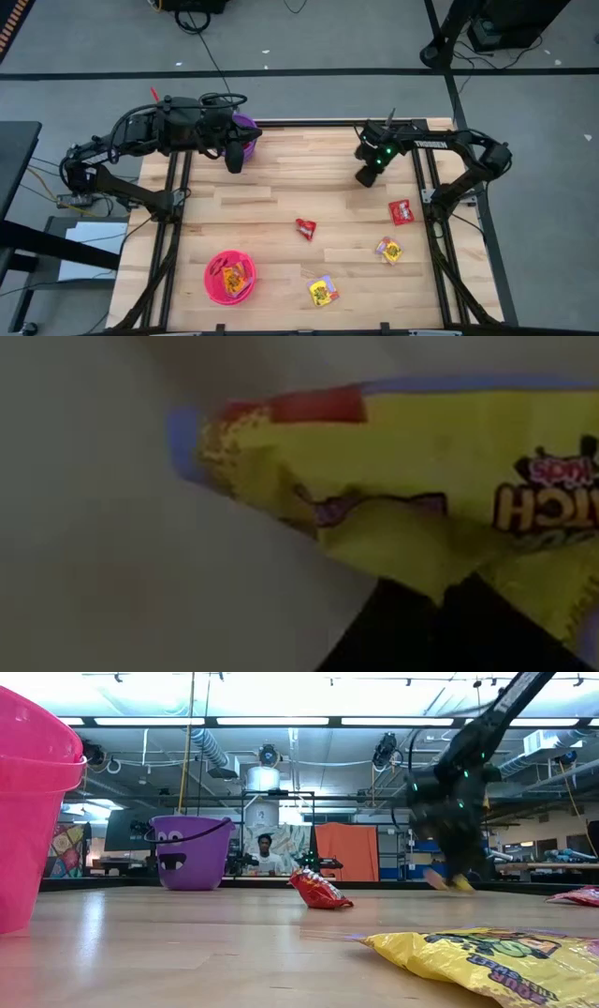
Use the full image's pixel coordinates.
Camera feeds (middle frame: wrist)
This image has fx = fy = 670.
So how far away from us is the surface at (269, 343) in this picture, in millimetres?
Approx. 134mm
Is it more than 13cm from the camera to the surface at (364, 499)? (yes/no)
No
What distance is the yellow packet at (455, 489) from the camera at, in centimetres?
Approx. 9.0cm
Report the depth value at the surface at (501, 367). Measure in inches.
Approx. 4.5in
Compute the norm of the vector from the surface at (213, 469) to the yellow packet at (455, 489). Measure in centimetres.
Approx. 3.6cm
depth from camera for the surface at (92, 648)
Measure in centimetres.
Approx. 17.2cm
